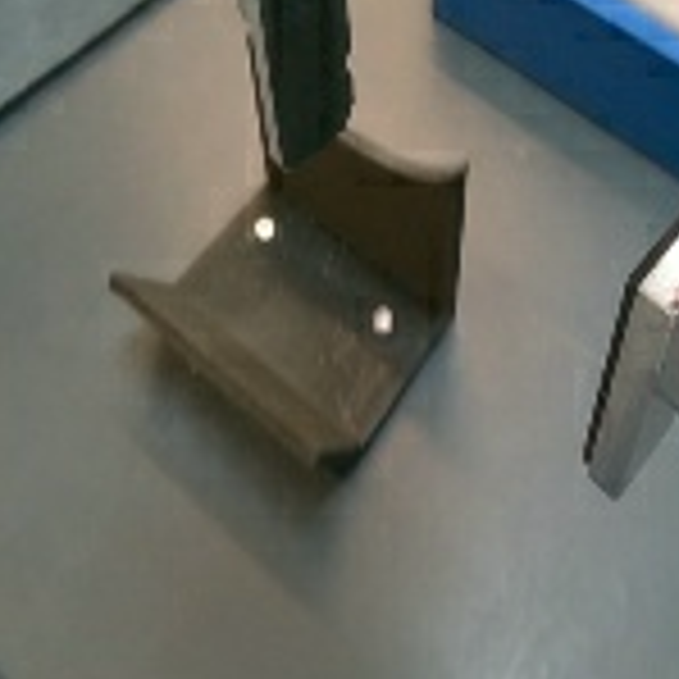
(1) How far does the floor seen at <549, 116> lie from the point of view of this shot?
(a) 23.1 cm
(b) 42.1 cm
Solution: (b) 42.1 cm
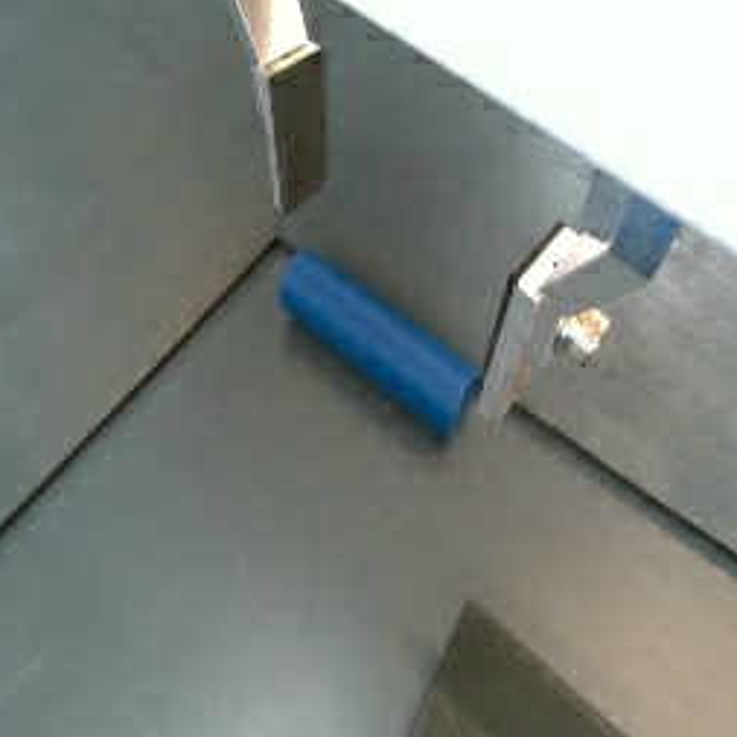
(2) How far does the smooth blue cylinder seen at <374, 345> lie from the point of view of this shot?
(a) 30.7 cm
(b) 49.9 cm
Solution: (a) 30.7 cm
